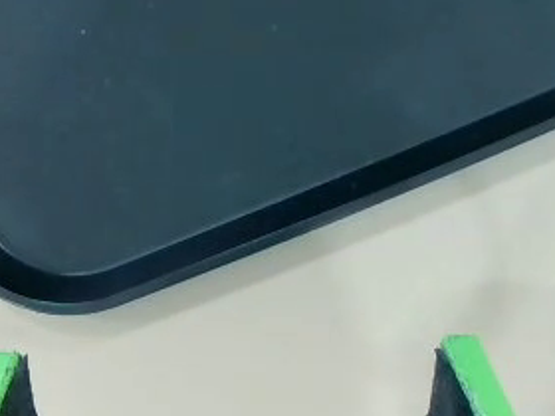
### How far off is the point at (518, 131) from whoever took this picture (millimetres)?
264 millimetres

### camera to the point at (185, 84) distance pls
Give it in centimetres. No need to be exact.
27 centimetres

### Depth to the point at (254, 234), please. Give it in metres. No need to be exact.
0.27 metres

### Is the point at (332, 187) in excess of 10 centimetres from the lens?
yep

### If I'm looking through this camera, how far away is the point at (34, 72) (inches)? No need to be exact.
11 inches

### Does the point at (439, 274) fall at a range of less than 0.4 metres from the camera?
yep

